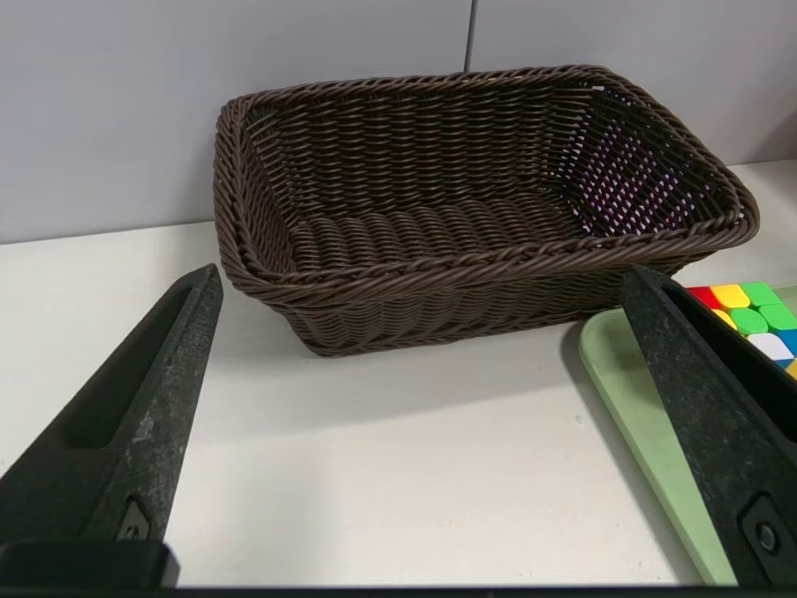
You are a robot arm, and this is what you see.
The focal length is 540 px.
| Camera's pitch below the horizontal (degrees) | 46° |
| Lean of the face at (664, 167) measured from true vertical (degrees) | 11° |
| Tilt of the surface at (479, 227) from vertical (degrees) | 89° |
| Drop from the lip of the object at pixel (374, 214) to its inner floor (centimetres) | 9.4 centimetres |
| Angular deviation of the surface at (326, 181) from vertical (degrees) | 11° |
